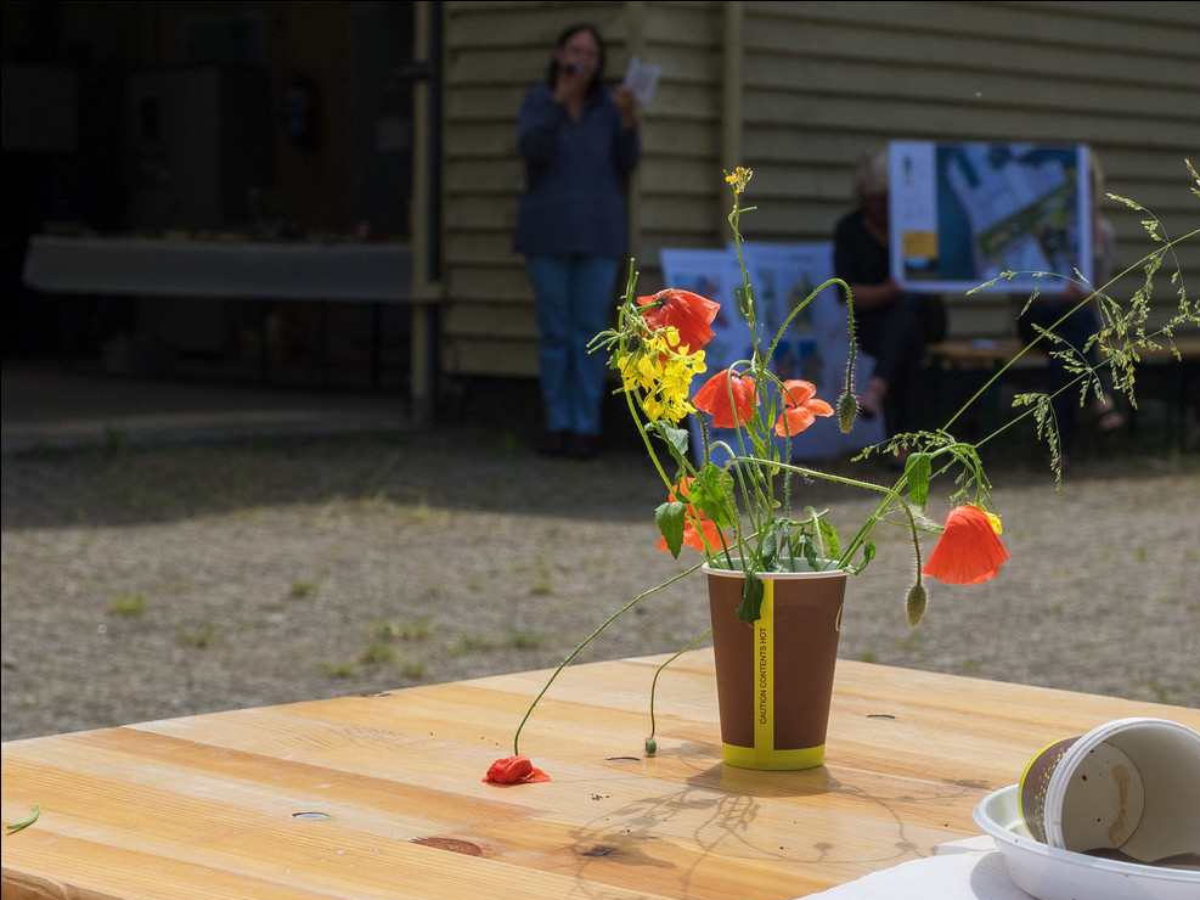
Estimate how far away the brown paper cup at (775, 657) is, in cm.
209.8
